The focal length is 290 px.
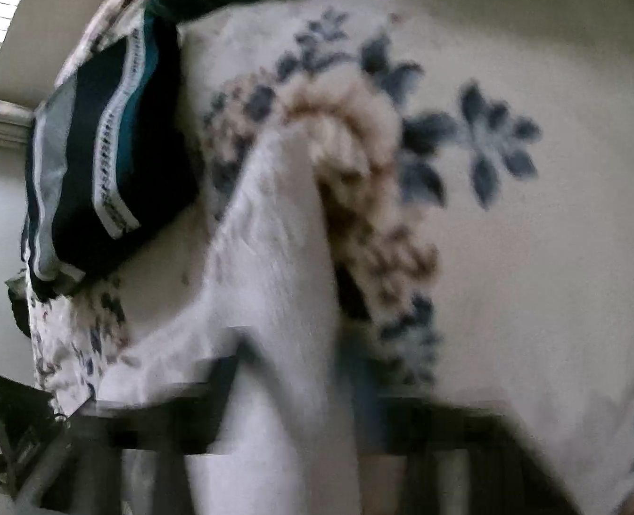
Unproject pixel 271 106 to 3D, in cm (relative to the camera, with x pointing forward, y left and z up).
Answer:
(15.4, 2.6, 9.0)

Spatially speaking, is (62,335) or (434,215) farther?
(62,335)

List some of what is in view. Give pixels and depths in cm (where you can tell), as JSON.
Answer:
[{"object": "striped pillow", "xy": [108, 167], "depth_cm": 14.7}, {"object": "white fleecy garment", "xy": [268, 271]}]

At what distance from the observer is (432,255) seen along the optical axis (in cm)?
11.4

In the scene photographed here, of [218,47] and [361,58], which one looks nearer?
[361,58]

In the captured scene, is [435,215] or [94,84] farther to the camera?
[94,84]

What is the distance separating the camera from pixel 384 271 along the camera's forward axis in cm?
12.4

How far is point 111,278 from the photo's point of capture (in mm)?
238

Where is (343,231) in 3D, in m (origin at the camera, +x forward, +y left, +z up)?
(0.133, -0.012, 0.012)

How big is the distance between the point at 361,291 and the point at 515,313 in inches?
2.74

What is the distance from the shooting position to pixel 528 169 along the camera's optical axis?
0.095 metres

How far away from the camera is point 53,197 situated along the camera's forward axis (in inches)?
6.79

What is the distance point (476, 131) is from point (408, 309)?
0.275ft

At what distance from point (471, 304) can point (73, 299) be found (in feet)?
1.407

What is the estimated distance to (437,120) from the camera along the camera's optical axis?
11.2cm

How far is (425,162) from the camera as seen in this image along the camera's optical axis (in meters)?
0.115

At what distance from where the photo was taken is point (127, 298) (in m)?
0.223

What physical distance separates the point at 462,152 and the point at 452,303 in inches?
2.50
